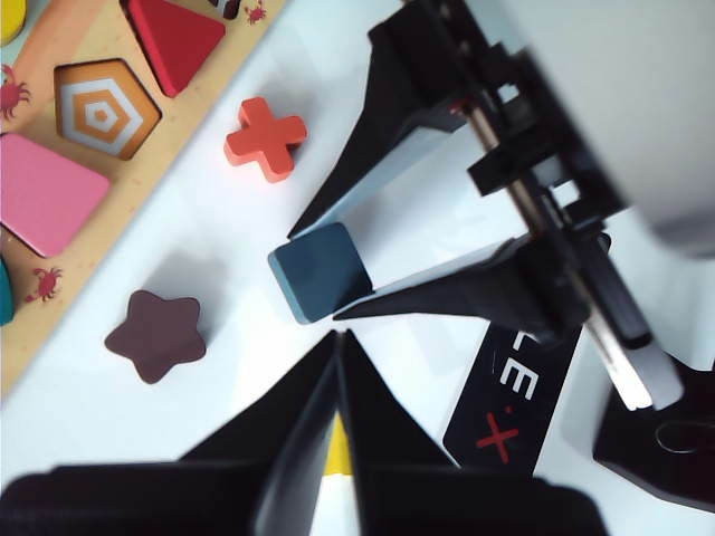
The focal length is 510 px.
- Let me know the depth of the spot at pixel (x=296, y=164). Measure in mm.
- Looks like 246 mm.
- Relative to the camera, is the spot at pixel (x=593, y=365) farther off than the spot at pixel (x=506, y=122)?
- Yes.
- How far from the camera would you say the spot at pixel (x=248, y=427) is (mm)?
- Somewhere near 75 mm.
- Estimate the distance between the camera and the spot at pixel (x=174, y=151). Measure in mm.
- Close to 217 mm.
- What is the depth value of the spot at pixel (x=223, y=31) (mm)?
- It's about 224 mm away.
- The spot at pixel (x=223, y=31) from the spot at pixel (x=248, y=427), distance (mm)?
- Close to 202 mm.
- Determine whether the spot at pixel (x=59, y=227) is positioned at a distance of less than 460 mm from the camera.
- Yes.
